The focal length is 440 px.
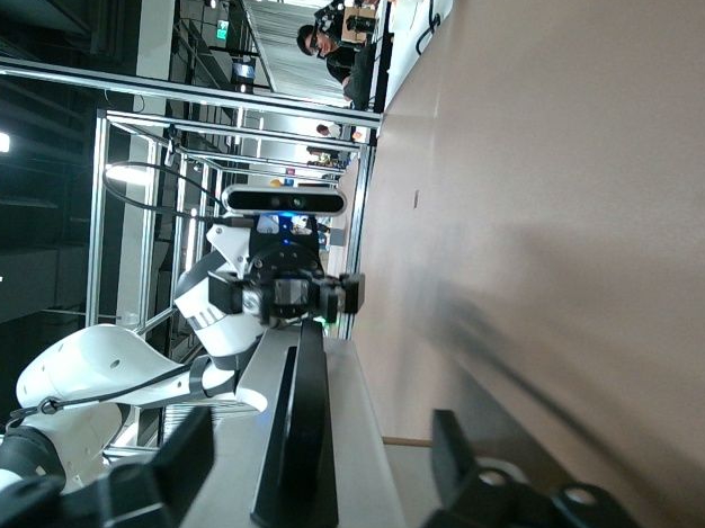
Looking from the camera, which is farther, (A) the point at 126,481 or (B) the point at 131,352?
(B) the point at 131,352

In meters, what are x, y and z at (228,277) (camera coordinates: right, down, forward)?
(-0.108, 0.012, 0.378)

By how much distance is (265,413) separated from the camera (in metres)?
0.209

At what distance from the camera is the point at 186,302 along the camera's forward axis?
453 mm

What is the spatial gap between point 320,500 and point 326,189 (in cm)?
28.5

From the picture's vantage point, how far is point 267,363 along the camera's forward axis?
284 millimetres

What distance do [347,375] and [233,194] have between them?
182 mm

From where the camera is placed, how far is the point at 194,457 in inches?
5.25

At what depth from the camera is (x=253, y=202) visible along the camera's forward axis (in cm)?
36.2

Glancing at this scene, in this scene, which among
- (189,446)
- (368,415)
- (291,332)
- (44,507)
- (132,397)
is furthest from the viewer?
(132,397)

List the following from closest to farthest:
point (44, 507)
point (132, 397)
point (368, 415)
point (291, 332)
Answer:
1. point (44, 507)
2. point (368, 415)
3. point (291, 332)
4. point (132, 397)

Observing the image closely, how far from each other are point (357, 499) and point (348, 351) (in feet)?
0.508

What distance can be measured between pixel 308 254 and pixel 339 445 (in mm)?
198

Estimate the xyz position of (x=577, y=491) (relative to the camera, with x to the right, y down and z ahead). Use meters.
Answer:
(0.053, 0.054, 0.102)

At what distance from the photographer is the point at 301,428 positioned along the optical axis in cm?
16.2

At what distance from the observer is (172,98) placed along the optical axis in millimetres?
1250

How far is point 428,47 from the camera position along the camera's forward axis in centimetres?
71.0

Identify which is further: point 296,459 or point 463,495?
point 296,459

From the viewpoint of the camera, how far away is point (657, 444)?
152 millimetres

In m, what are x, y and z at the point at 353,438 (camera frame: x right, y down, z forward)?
(0.000, 0.080, 0.198)

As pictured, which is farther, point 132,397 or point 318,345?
point 132,397

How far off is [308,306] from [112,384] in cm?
33.4

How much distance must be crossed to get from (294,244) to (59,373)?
14.93 inches
